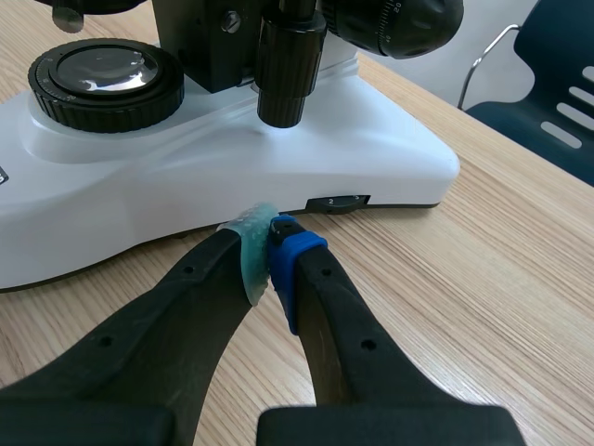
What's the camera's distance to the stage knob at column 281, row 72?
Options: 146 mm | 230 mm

146 mm

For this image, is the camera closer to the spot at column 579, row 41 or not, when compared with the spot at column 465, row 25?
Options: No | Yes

Yes

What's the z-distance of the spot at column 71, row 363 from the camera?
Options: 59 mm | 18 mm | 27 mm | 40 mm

59 mm

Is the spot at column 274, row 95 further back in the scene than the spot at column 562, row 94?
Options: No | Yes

No

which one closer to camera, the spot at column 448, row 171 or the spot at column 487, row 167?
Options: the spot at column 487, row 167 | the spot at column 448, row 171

the spot at column 448, row 171

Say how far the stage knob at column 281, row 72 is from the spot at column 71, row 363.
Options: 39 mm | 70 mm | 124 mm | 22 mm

124 mm

